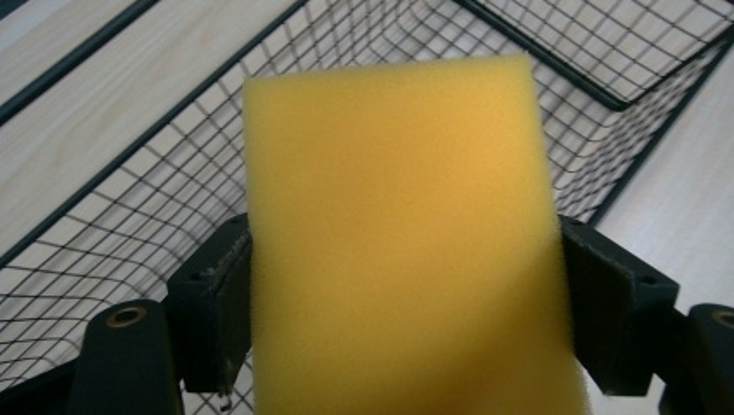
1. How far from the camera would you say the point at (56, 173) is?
around 8.7 in
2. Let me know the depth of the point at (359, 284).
around 3.2 in
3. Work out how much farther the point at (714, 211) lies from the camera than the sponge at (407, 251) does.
around 5.1 in
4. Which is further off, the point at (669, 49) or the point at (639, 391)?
the point at (669, 49)
